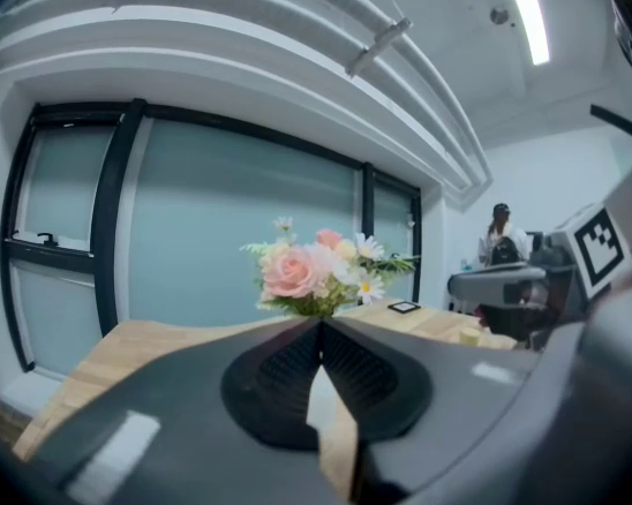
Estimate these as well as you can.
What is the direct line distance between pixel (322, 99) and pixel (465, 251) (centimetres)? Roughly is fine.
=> 276 centimetres
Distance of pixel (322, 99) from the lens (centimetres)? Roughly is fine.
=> 80 centimetres
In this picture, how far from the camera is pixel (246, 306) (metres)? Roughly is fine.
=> 0.99 metres
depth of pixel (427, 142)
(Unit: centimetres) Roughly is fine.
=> 123 centimetres
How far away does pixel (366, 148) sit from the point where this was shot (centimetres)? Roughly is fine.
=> 111 centimetres
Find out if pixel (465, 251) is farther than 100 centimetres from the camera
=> Yep
